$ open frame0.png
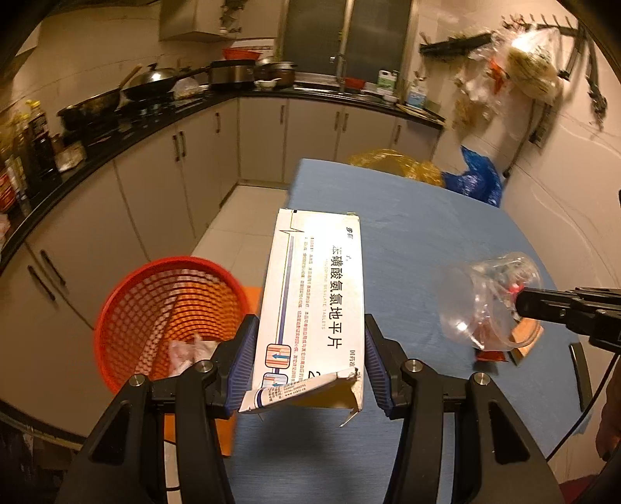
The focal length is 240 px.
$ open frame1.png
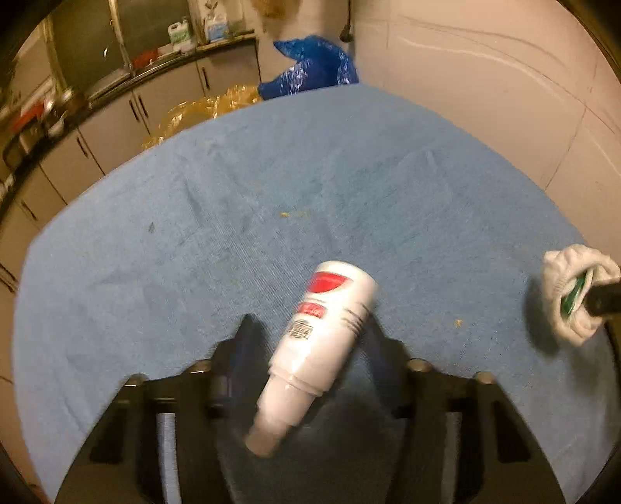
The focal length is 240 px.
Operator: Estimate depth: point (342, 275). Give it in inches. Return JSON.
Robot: {"result_in": 4.1}
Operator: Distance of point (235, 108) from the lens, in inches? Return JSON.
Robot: {"result_in": 21.6}
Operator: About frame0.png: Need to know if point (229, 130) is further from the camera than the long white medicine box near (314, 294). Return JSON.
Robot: {"result": true}
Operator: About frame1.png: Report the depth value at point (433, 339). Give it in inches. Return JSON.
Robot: {"result_in": 4.5}
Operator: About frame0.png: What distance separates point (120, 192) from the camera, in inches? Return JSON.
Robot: {"result_in": 22.8}
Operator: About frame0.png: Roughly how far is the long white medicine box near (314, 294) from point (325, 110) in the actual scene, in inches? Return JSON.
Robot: {"result_in": 61.7}
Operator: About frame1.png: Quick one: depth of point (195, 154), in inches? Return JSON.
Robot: {"result_in": 9.0}
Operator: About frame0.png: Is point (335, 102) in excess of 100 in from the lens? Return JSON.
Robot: {"result": false}
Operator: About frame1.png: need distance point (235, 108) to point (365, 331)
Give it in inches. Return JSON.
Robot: {"result_in": 26.6}
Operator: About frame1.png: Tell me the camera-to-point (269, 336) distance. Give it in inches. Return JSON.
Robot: {"result_in": 4.8}
